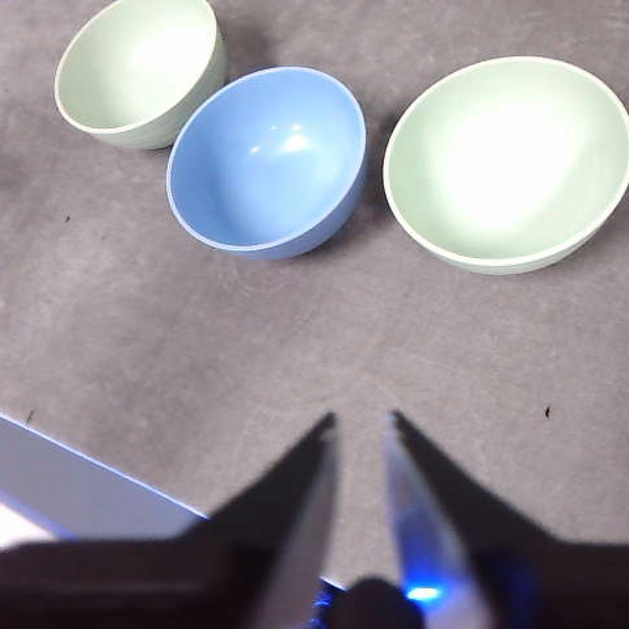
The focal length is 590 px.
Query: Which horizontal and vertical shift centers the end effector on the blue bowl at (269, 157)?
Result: Left: 6.9 cm; up: 2.1 cm.
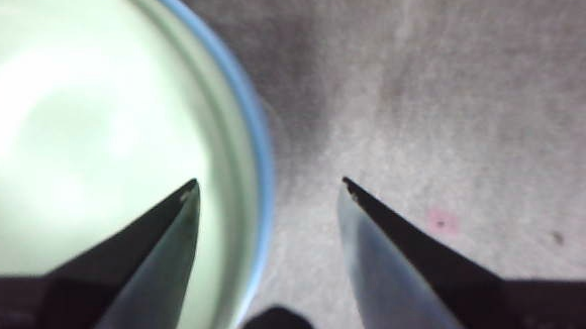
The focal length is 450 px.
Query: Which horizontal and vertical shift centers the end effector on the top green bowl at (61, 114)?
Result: Left: 7.8 cm; up: 0.7 cm.
